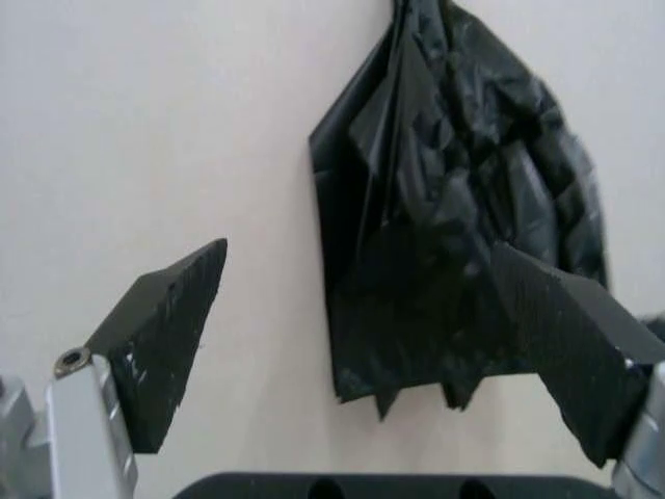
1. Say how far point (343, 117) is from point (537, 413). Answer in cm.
Approximately 55.5cm
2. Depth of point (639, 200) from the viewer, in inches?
Approximately 24.7in
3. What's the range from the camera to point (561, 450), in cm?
Approximately 66.7cm
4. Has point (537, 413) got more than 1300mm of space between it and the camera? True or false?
False
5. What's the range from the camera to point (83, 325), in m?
Approximately 0.327m
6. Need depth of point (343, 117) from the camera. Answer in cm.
Approximately 39.3cm
